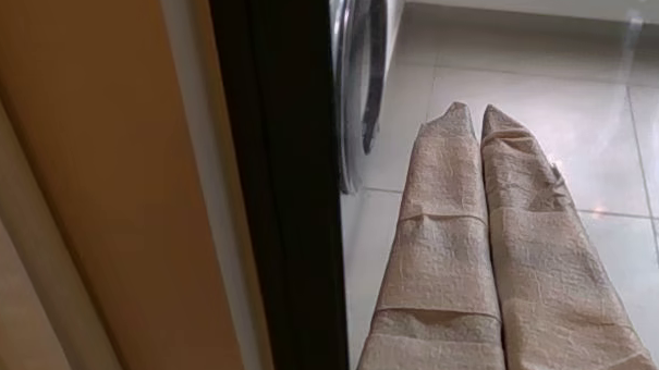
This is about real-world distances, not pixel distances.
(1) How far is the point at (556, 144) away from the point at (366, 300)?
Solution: about 68 centimeters
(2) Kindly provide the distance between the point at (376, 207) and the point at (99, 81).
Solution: about 105 centimeters
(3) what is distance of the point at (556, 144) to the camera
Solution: about 174 centimeters
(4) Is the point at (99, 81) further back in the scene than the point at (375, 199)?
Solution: no
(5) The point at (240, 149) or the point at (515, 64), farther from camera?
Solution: the point at (515, 64)
